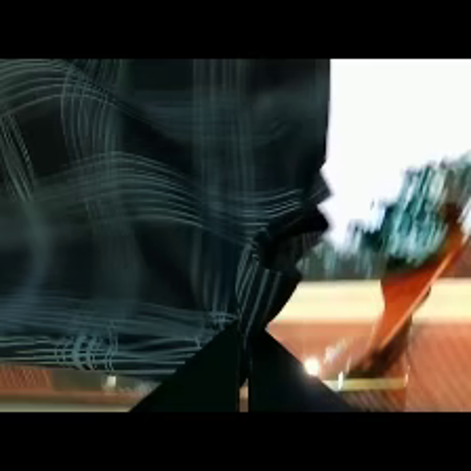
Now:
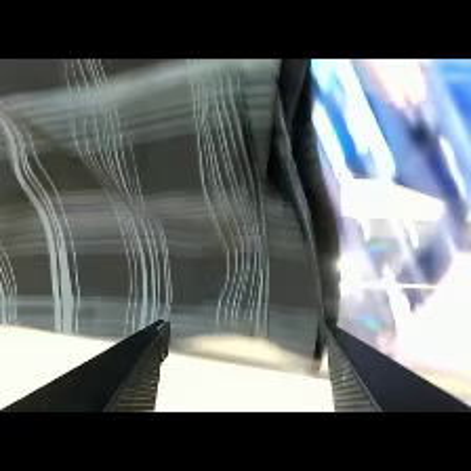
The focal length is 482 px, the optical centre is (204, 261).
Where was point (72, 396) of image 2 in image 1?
on the gripper
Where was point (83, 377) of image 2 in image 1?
on the gripper
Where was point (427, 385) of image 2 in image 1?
on the gripper
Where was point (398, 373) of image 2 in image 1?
on the gripper
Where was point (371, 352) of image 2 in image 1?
on the gripper
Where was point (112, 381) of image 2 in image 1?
on the gripper
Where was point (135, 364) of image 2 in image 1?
on the gripper
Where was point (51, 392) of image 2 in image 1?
on the gripper
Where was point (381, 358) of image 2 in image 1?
on the gripper
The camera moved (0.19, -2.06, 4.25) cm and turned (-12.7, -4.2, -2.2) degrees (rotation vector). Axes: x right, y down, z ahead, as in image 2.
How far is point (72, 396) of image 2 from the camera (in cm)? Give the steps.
Match in image 1: it moves with the camera, so can't triangulate
Depth by eye ≈ 10.9 cm
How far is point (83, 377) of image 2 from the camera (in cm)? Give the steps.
Match in image 1: it moves with the camera, so can't triangulate
Depth by eye ≈ 11.9 cm
